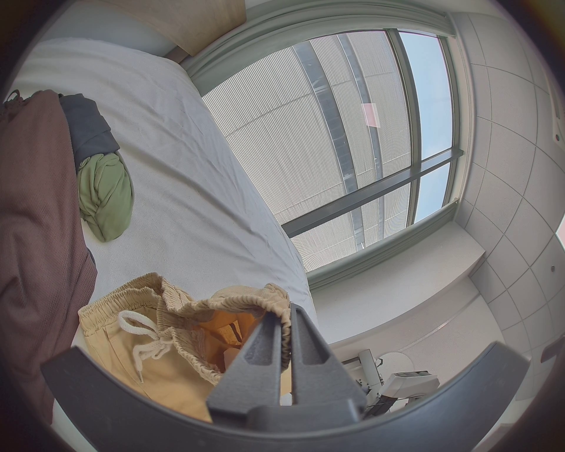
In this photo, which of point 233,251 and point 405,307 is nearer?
point 233,251

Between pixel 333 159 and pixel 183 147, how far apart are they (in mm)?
1177

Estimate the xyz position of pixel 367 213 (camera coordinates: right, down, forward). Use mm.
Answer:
(929, -141, 1522)

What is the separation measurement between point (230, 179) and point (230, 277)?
1.586 ft

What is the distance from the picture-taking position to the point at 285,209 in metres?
1.48

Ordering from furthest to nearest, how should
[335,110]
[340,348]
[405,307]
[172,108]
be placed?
[340,348], [405,307], [335,110], [172,108]

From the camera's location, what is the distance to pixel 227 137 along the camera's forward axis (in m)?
0.99

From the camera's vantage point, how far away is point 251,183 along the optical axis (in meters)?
1.06

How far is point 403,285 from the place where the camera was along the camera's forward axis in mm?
1548

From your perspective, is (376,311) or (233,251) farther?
(376,311)

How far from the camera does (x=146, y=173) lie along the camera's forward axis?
0.24 m

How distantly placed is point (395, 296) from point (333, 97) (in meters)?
2.21

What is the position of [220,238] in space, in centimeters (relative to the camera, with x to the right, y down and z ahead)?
(-17.9, 3.7, 42.3)

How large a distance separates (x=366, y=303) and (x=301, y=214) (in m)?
1.41

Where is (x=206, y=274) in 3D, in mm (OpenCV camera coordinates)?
(-171, 109, 313)

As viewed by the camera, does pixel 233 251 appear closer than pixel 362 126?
Yes

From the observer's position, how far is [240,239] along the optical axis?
21.20 inches

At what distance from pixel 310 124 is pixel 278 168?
43.4cm

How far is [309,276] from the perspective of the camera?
6.025 ft

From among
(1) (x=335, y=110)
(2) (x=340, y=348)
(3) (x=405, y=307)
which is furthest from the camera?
(2) (x=340, y=348)

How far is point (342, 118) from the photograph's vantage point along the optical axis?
39.76 inches

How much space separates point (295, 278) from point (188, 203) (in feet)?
2.95

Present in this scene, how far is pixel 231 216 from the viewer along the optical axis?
548 millimetres
